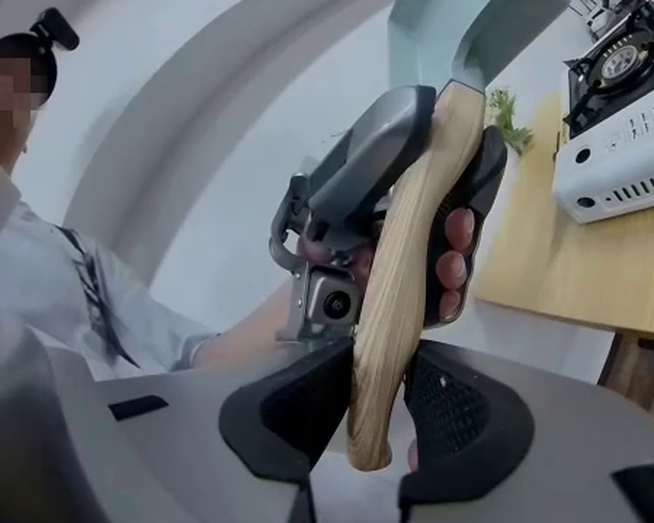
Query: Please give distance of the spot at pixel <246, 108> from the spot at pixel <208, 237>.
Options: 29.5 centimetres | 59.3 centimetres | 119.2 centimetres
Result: 29.5 centimetres
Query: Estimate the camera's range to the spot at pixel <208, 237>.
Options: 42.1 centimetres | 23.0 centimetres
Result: 42.1 centimetres
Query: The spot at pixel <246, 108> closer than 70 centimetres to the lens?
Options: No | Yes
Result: Yes
